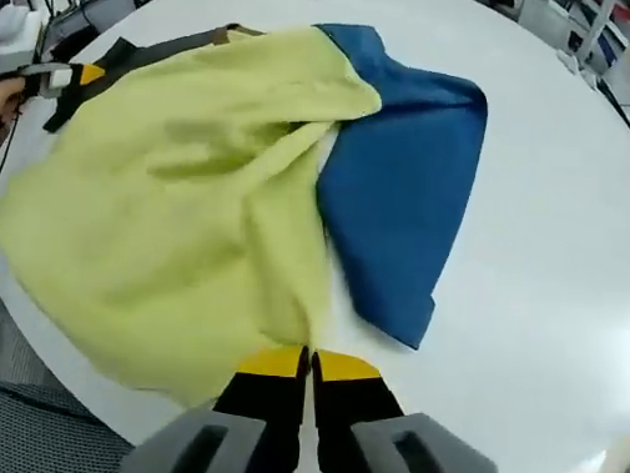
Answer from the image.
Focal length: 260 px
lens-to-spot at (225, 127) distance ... 6 inches.
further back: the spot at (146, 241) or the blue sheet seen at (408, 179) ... The blue sheet seen at (408, 179).
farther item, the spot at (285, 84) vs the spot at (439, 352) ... The spot at (285, 84).
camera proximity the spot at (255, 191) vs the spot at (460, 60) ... The spot at (255, 191).
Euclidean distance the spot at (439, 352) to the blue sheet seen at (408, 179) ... 4 inches.
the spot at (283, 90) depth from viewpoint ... 6 inches.
